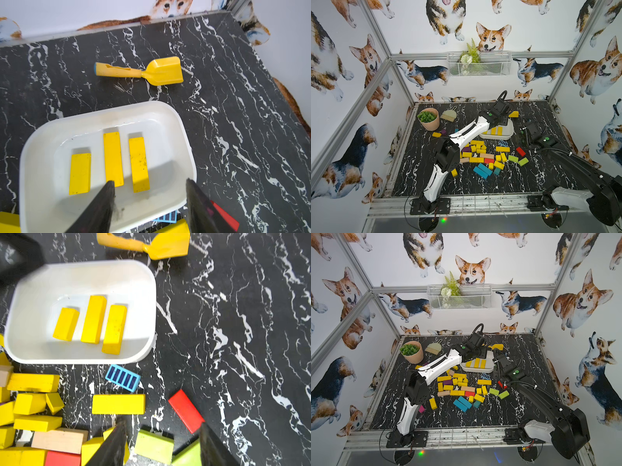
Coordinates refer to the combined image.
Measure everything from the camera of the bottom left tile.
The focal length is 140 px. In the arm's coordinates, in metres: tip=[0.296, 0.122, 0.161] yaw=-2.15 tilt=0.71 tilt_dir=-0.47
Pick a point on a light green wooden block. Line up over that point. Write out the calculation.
Light green wooden block: at (154, 445)
Where the gripper would land: (170, 405)
Gap right in the image ≈ -0.027 m
Gap up in the image ≈ -0.057 m
Image right, in the arm's axes = (cos(yaw), sin(yaw)) = (cos(-2.15), sin(-2.15)) = (-0.547, -0.837)
Image up, in the arm's axes = (-sin(yaw), cos(yaw)) = (0.837, -0.547)
Move = gap right × image right + gap up × image up = -0.027 × (-0.547, -0.837) + (-0.057) × (0.837, -0.547) = (-0.033, 0.054) m
Target = tip + move = (0.296, 0.122) + (-0.033, 0.054) = (0.263, 0.176) m
Length of the move = √((-0.033)² + 0.054²) = 0.063 m
Lined up already (within 0.02 m)? 0.063 ≥ 0.02, so no
